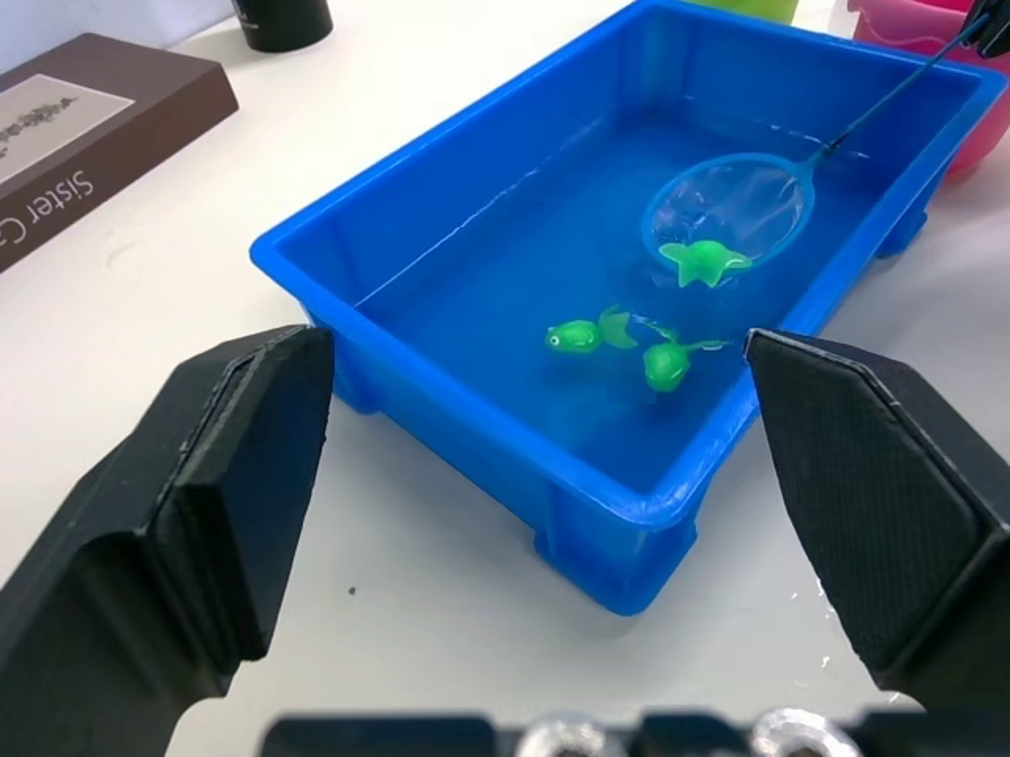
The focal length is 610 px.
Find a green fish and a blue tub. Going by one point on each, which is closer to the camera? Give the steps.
Green fish: at (706, 261), depth ≈ 24.2 cm
Blue tub: at (490, 235), depth ≈ 30.1 cm
Compare the depths: 24.2 < 30.1
Answer: green fish
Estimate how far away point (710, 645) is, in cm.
18.0
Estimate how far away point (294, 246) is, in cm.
23.0
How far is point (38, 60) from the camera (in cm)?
46.3
